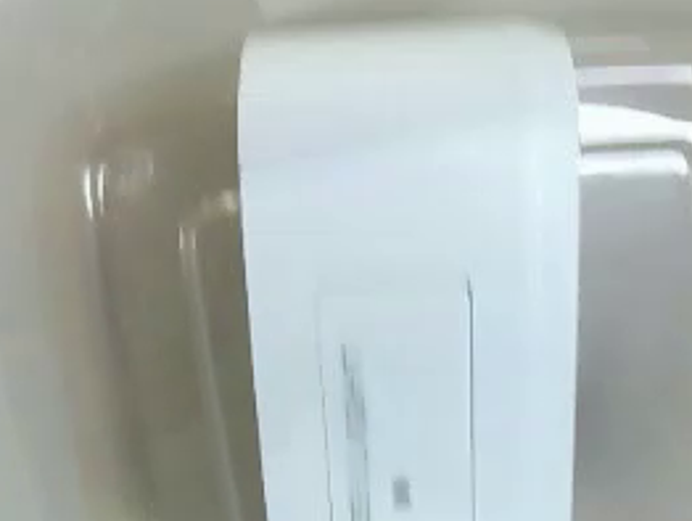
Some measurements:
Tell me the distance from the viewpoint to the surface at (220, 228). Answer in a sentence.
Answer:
In this image, the depth of the surface at (220, 228) is roughly 20.3 centimeters.
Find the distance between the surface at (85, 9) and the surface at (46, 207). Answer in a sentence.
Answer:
Measured point to point, the surface at (85, 9) and the surface at (46, 207) are 4.3 centimeters apart.
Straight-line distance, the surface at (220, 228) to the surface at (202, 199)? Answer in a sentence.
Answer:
Going straight from the surface at (220, 228) to the surface at (202, 199) covers 0.7 centimeters.
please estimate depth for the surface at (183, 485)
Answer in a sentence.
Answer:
The scene depth at the surface at (183, 485) is 21.4 centimeters.
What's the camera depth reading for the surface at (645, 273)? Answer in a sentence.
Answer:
Looking through the camera, the surface at (645, 273) is about 21.2 centimeters away.
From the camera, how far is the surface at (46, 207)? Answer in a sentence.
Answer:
Along the camera's viewing axis, the surface at (46, 207) is 20.2 centimeters out.
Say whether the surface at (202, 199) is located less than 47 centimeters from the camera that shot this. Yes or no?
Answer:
yes
